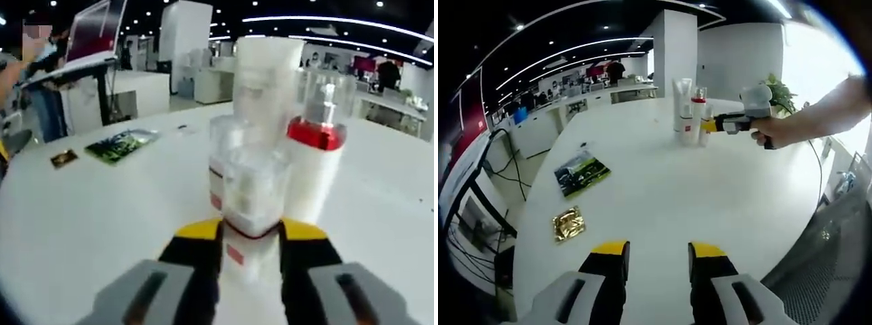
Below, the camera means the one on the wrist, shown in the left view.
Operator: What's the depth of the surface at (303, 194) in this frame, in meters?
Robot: 0.119 m
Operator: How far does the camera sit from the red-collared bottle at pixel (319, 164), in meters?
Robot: 0.105 m
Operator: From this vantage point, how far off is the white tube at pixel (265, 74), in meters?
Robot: 0.125 m
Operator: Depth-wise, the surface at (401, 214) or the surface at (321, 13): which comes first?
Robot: the surface at (401, 214)
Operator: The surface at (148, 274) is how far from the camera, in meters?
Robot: 0.059 m
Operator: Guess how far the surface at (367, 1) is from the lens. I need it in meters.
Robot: 1.729 m
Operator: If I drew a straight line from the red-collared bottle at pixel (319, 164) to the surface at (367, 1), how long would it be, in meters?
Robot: 4.456 m
